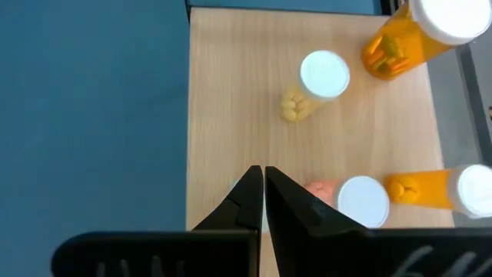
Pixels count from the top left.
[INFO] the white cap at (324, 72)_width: 2.7 cm.
